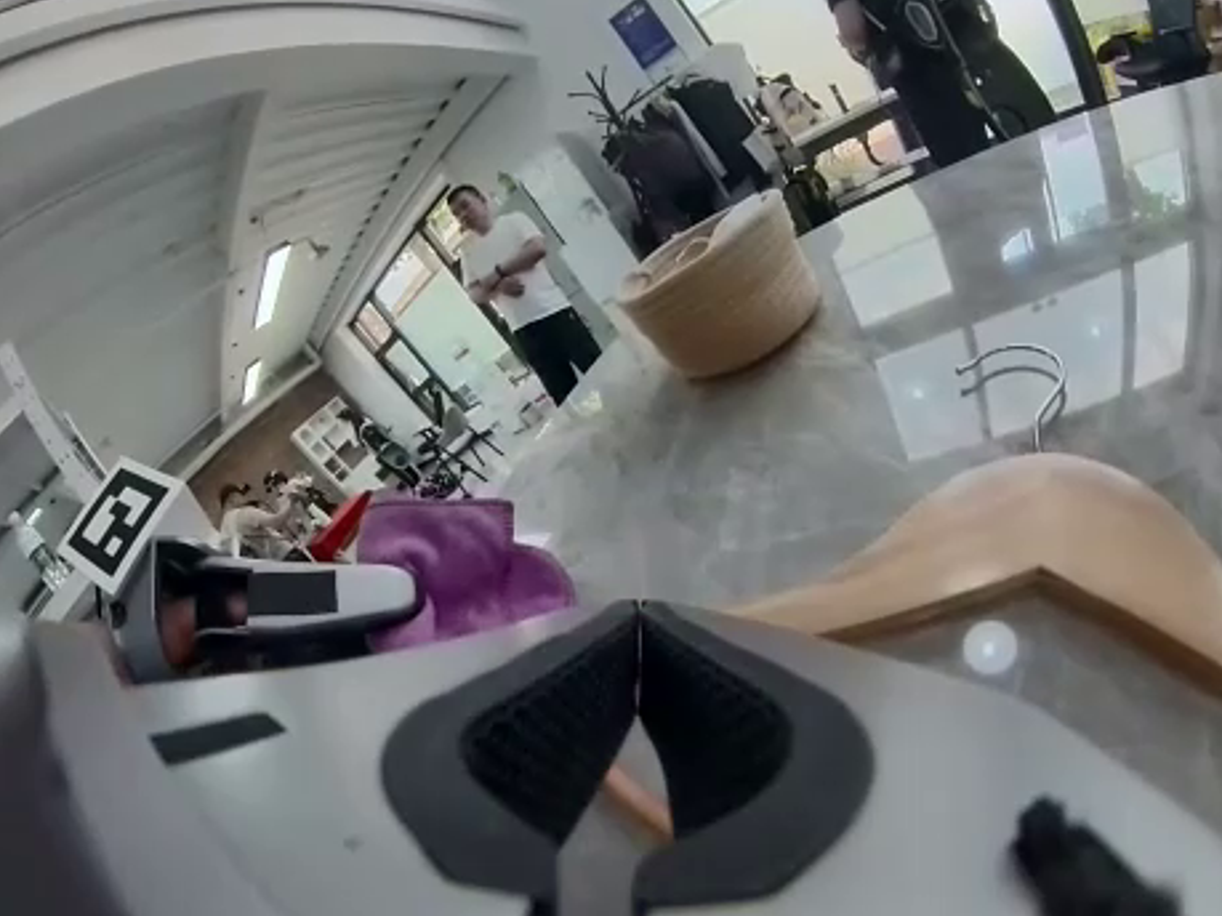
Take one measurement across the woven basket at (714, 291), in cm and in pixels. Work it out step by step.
Actual size ≈ 13.8 cm
Edge pixels: (644, 336), (802, 253)
Size in pixels = √((802 - 644)² + (336 - 253)²) = 178 px
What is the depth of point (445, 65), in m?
1.915
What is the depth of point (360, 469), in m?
4.953
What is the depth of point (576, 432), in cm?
41.7
